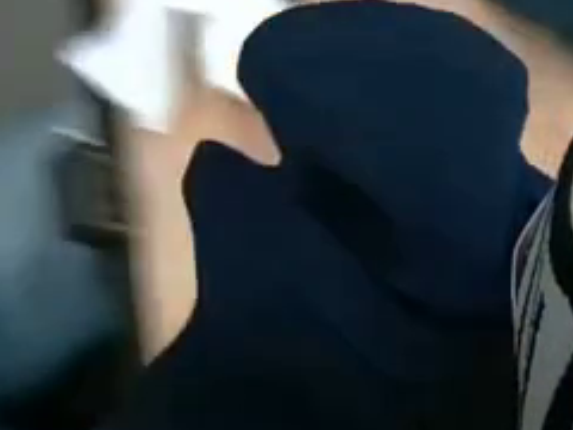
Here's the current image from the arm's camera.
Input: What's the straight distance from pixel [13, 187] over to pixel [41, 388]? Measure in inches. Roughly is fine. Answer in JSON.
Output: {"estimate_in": 7}
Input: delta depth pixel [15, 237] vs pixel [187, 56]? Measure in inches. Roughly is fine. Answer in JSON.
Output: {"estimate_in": 7}
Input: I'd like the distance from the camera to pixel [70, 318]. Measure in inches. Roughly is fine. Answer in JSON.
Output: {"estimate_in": 28}
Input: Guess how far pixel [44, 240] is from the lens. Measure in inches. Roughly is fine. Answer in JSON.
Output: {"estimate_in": 28}
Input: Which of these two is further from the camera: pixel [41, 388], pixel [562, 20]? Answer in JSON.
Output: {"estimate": "pixel [41, 388]"}
